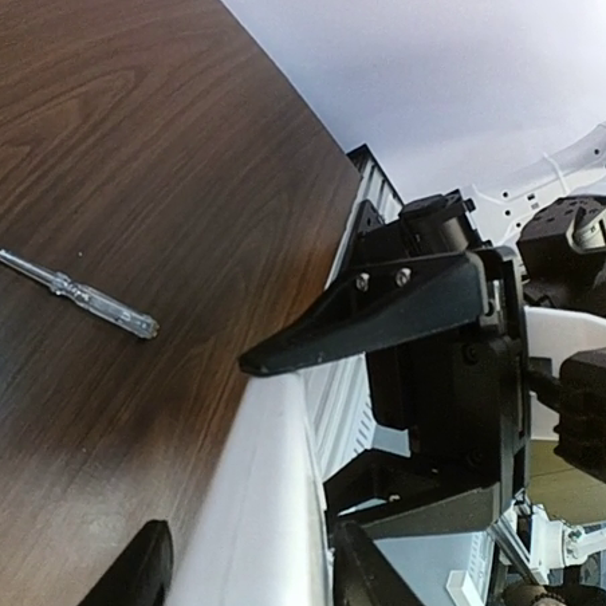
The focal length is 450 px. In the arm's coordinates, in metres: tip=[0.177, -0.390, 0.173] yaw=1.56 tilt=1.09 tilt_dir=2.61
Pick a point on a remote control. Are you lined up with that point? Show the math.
Remote control: pixel (270, 496)
Where the gripper would land if lowered vertically: (33, 507)
Error right in the image ≈ -0.003 m
Error up in the image ≈ 0.010 m
Image right, in the arm's axes = (cos(yaw), sin(yaw)) = (cos(1.56), sin(1.56)) = (0.011, 1.000)
Image up, in the arm's axes = (-sin(yaw), cos(yaw)) = (-1.000, 0.011)
Move = error right × image right + error up × image up = -0.003 × (0.011, 1.000) + 0.010 × (-1.000, 0.011) = (-0.010, -0.003) m
Target = tip + move = (0.177, -0.390) + (-0.010, -0.003) = (0.167, -0.393) m
Distance to move = √((-0.010)² + (-0.003)²) = 0.010 m
Lined up (within 0.02 m)? 0.010 < 0.02, so yes
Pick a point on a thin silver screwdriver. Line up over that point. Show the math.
Thin silver screwdriver: pixel (62, 288)
Where the gripper would land if lowered vertically: (33, 507)
Error right in the image ≈ -0.003 m
Error up in the image ≈ 0.125 m
Image right, in the arm's axes = (cos(yaw), sin(yaw)) = (cos(1.56), sin(1.56)) = (0.011, 1.000)
Image up, in the arm's axes = (-sin(yaw), cos(yaw)) = (-1.000, 0.011)
Move = error right × image right + error up × image up = -0.003 × (0.011, 1.000) + 0.125 × (-1.000, 0.011) = (-0.125, -0.002) m
Target = tip + move = (0.177, -0.390) + (-0.125, -0.002) = (0.052, -0.392) m
Distance to move = √((-0.125)² + (-0.002)²) = 0.125 m
Lined up already (within 0.02 m)? 0.125 ≥ 0.02, so no
